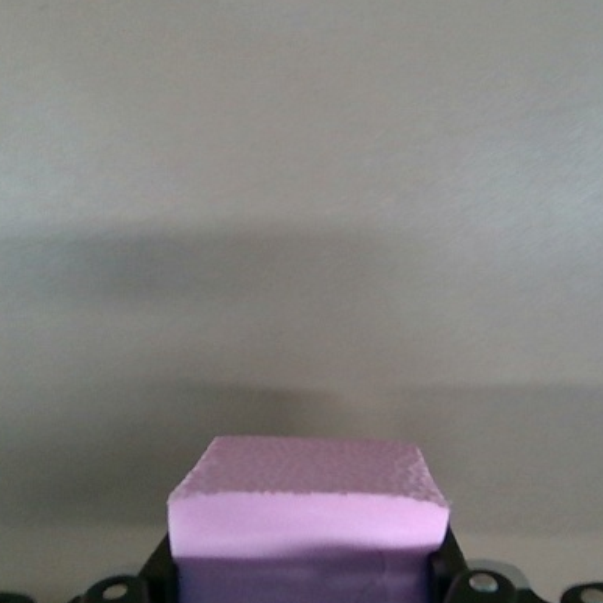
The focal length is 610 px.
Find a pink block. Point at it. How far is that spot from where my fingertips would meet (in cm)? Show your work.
Where the fingertips would meet: at (314, 524), depth ≈ 16.4 cm
Pink block: at (304, 539), depth ≈ 12.6 cm
Forward = object depth - fingertip depth = 12.6 - 16.4 = -3.8 cm
Right of the fingertips ≈ 0.0 cm
Down from the fingertips ≈ -1.0 cm
Straight-line distance = √(forward² + right² + down²) = √((-3.8)² + 0.0² + (-1.0)²) = 3.9 cm
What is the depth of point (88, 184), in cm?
26.1
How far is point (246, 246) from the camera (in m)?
0.261
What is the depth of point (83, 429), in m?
0.274
